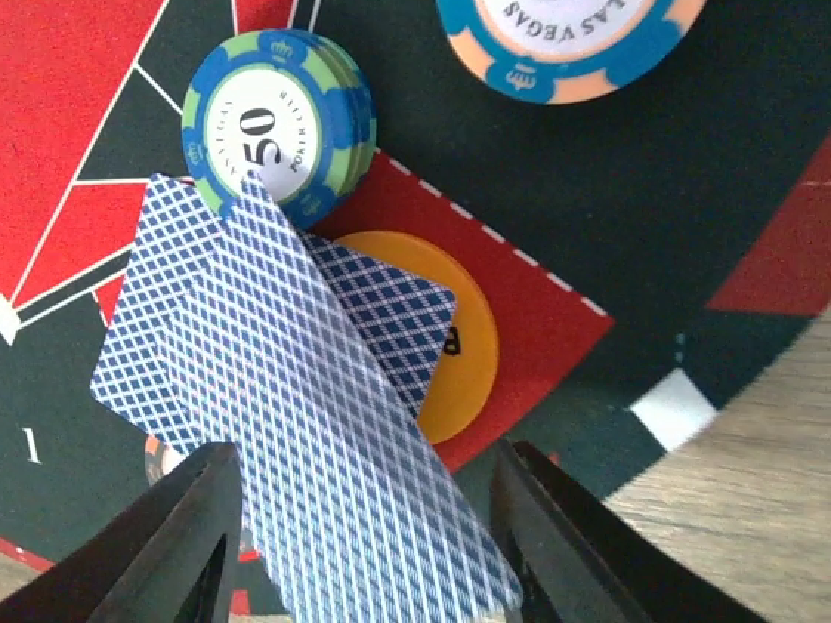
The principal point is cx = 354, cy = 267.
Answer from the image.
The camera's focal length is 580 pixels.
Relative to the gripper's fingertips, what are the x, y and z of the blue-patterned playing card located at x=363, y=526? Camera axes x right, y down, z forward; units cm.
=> (0.0, 1.0, 0.4)
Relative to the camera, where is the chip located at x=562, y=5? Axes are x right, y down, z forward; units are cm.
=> (3.1, -4.0, 8.6)
